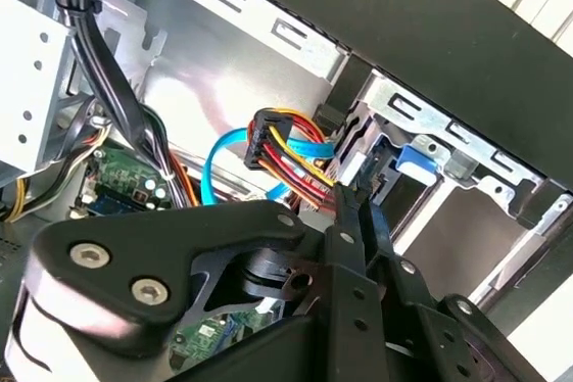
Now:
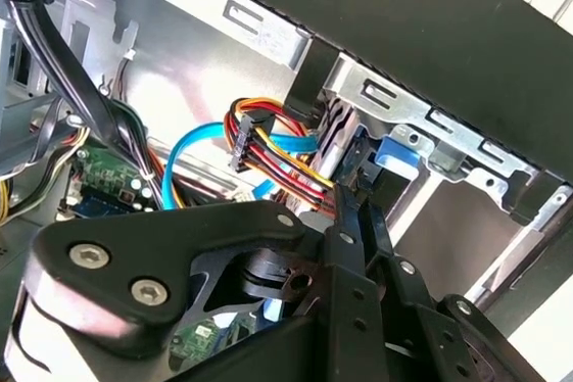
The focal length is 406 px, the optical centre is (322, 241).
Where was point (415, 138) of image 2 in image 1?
[433, 147]
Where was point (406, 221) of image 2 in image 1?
[419, 223]
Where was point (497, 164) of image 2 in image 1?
[507, 173]
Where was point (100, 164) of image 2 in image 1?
[115, 165]
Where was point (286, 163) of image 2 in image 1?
moved
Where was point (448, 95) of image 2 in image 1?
[468, 110]
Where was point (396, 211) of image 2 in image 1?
[412, 215]
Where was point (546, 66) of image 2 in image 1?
[554, 88]
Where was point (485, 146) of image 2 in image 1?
[497, 156]
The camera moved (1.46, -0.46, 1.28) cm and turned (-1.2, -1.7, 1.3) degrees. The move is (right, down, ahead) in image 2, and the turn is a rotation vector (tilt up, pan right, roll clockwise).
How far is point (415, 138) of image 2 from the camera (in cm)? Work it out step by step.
Match in image 1: (433, 147)
Lens distortion: small
Corrected for the turn = (433, 147) rotated by (1.2, 1.7, -1.3) degrees = (444, 134)
Parallax in x = 444 - 415 = 29 px
Pixels from centre = 444 - 322 = 122 px
Depth = (focal length × move right - pixels from centre × move ahead) / parallax = (406 × 1.46 - 122 × 1.28) / 29 = (592.76 - 156.16) / 29 = 436.6 / 29 = 15.1 cm
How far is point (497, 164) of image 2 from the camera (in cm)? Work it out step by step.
Match in image 1: (507, 173)
Lens distortion: small
Corrected for the turn = (507, 173) rotated by (1.2, 1.7, -1.3) degrees = (521, 159)
Parallax in x = 521 - 497 = 24 px
Pixels from centre = 521 - 322 = 199 px
Depth = (focal length × move right - pixels from centre × move ahead) / parallax = (406 × 1.46 - 199 × 1.28) / 24 = (592.76 - 254.72) / 24 = 338.04 / 24 = 14.1 cm
